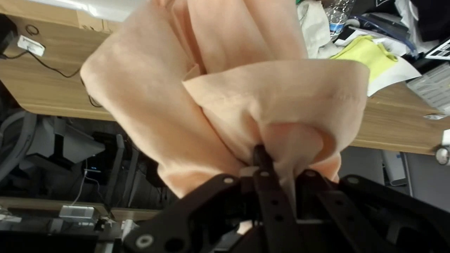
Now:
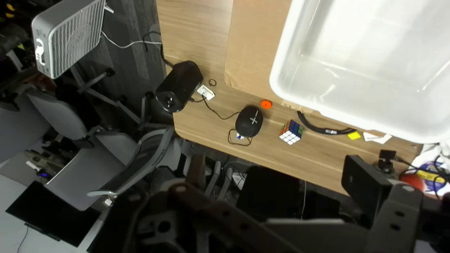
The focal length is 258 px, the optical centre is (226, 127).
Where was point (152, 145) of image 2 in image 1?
[16, 133]
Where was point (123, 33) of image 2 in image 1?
out of view
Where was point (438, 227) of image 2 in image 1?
on the gripper
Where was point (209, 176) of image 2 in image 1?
[114, 153]
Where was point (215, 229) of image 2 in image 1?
on the gripper
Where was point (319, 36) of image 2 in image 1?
out of view
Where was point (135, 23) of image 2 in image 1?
out of view
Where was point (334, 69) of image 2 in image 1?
out of view
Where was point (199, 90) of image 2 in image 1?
[20, 44]
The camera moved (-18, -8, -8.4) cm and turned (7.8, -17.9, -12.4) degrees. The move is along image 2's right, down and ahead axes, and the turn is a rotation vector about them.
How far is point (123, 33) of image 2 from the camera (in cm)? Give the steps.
Same point in image 1: out of view, so can't triangulate
Depth ≈ 202.6 cm
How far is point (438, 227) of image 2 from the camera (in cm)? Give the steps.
Same point in image 1: it moves with the camera, so can't triangulate
Depth ≈ 11.1 cm
